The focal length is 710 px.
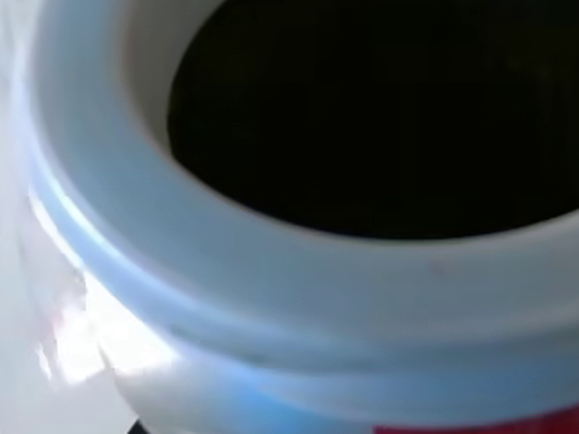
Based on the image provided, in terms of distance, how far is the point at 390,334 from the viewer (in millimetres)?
51

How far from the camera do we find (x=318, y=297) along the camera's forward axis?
5.3 cm

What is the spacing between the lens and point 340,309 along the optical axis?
2.05 inches

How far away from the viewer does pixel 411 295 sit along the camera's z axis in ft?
0.170
